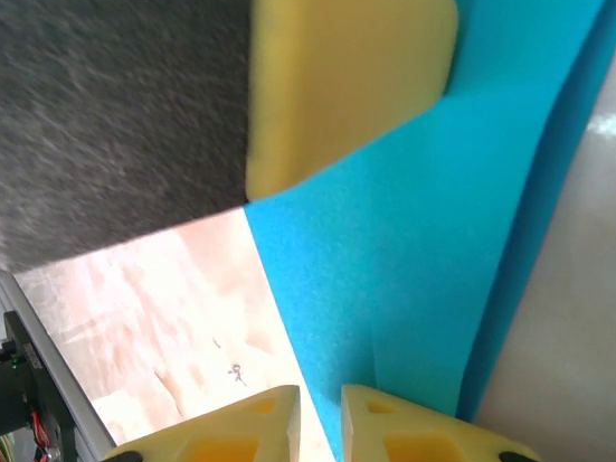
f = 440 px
what is distance of point (228, 304) to the camera
(in inches) Roughly is fine. -> Its depth is about 5 inches.
need distance point (207, 241) to point (387, 336)
(in inches) Roughly is fine. -> ~3 inches
What's the z-distance of point (207, 241) from the camera, in inches? Roughly is fine. -> 5 inches or so.
What distance separates point (489, 337) from the camera, in inches? Roughly is fine. -> I'd estimate 3 inches.
